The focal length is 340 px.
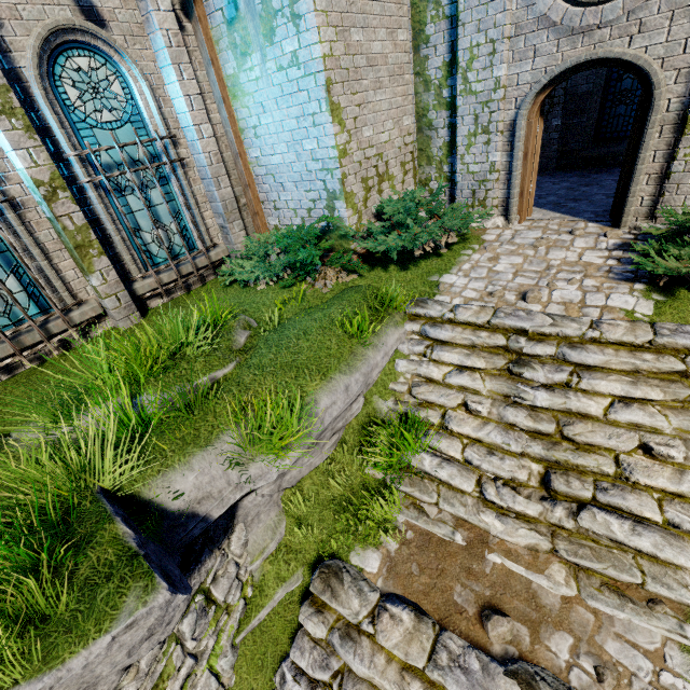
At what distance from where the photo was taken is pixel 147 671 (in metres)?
3.56

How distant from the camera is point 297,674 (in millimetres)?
4336

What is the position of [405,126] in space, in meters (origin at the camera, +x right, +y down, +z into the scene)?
(1.42, -5.10, 8.06)

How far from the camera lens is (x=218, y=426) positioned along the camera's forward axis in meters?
4.23

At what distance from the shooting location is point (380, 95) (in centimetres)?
712

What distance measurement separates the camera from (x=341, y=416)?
206 inches

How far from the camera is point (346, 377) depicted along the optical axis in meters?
5.00

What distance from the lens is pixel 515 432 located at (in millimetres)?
4953

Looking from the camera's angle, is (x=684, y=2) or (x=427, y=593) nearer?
(x=427, y=593)

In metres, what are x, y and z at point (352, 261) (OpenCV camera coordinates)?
(0.16, -1.85, 7.65)

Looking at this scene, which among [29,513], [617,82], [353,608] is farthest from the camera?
[617,82]

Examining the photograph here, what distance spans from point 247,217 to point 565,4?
727cm

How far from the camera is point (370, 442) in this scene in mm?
5570

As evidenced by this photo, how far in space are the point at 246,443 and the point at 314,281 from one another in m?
4.26

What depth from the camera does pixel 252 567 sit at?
4.94 metres

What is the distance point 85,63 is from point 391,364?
7.30 metres

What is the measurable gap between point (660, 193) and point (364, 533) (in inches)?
307

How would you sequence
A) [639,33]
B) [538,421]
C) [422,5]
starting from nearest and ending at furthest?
[538,421] → [639,33] → [422,5]

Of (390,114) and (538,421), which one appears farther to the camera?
(390,114)

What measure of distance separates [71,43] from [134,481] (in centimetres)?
703

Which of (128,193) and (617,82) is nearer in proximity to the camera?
(128,193)

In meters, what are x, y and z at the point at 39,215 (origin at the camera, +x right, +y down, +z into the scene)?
(-5.10, -2.17, 5.76)

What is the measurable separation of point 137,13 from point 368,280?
6284mm
